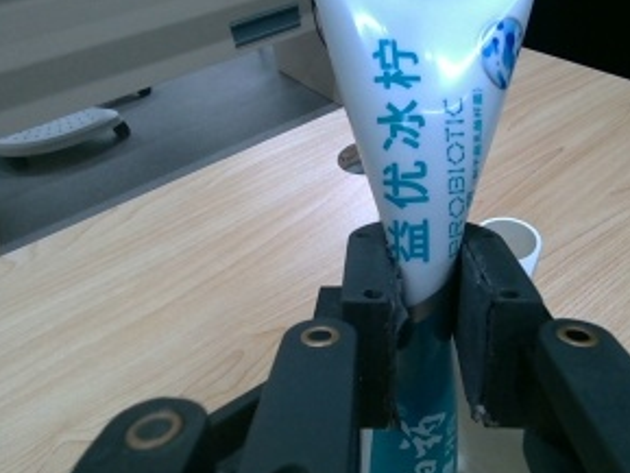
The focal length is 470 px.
1. Does the camera see the spot at pixel (x=467, y=349) from a shorter distance than the spot at pixel (x=277, y=57)? Answer yes or no.
yes
2. What's farther from the viewpoint: the spot at pixel (x=195, y=376) or the spot at pixel (x=517, y=301)?
spot at pixel (x=195, y=376)
3. Which of the spot at pixel (x=149, y=59) and the spot at pixel (x=495, y=49) is the camera farther from?
spot at pixel (x=149, y=59)
